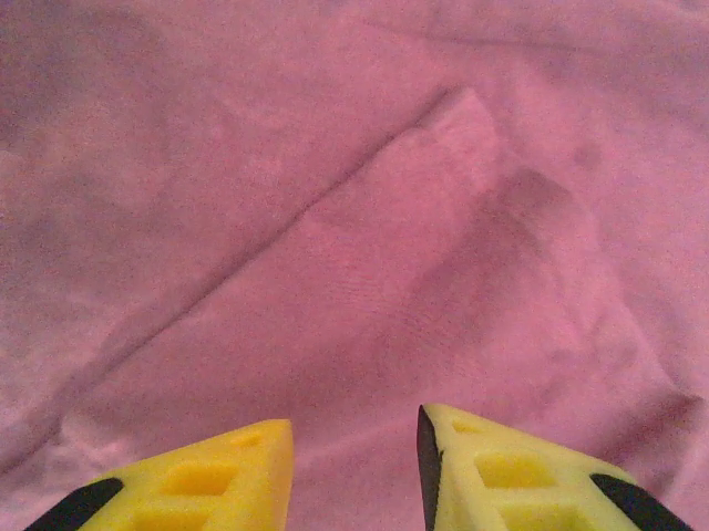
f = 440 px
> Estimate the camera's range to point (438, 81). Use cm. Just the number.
14.5
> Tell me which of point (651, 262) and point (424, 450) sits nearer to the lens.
point (424, 450)
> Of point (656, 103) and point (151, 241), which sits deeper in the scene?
point (656, 103)
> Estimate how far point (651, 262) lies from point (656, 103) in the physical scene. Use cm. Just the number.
5.9
